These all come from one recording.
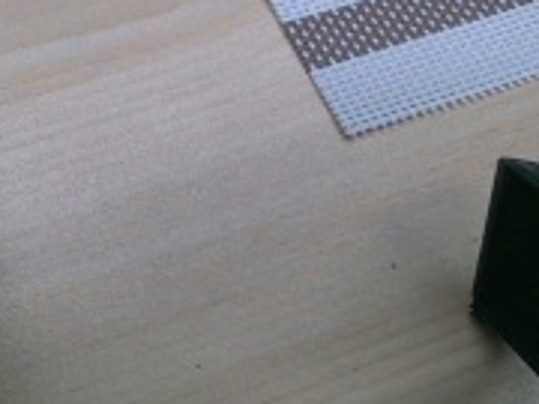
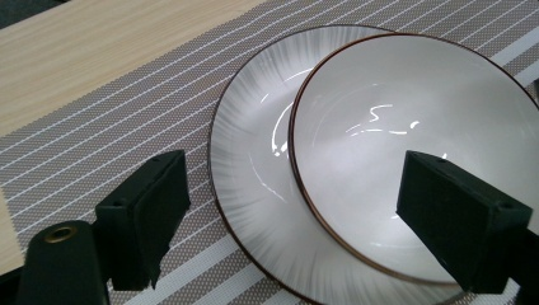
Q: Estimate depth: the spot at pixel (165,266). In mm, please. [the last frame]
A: I'd estimate 170 mm.
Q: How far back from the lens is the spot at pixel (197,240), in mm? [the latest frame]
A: 175 mm from the camera.
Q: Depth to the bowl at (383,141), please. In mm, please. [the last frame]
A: The bowl at (383,141) sits about 190 mm away.
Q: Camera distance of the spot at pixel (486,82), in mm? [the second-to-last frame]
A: Looks like 124 mm.
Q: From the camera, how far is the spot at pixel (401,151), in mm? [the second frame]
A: It's 187 mm away.
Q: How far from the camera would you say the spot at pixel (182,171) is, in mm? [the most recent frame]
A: It's 93 mm away.
